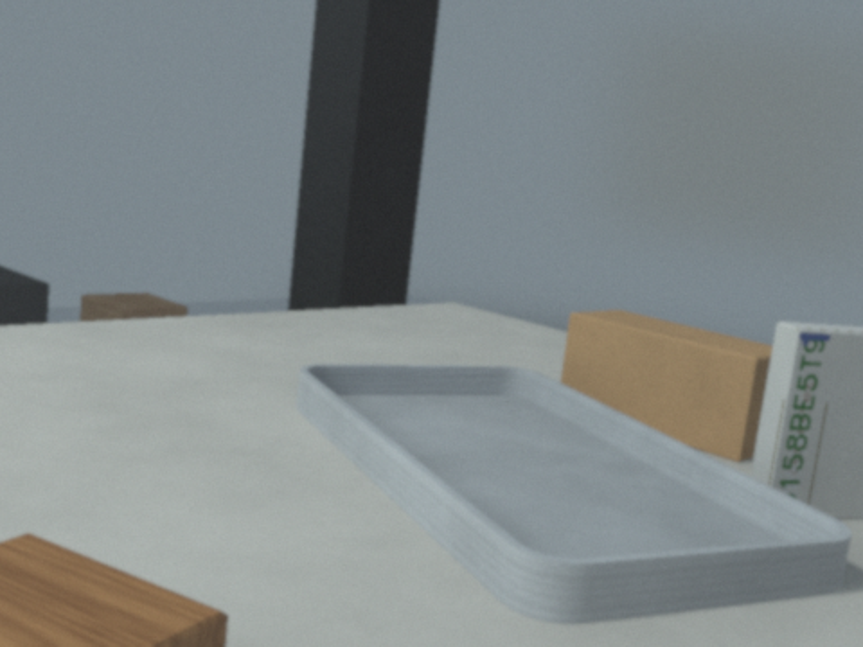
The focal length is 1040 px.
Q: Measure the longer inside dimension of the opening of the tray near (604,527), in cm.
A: 19.1
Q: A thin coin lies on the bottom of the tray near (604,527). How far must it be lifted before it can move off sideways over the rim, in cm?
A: 1.3
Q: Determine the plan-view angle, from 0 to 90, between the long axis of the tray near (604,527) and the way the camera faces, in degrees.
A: 25
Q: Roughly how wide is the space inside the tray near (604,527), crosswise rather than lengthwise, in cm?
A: 10.2
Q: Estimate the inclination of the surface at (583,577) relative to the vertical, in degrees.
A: 0
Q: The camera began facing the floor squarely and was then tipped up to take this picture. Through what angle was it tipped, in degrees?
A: 80
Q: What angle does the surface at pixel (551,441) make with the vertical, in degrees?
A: 90
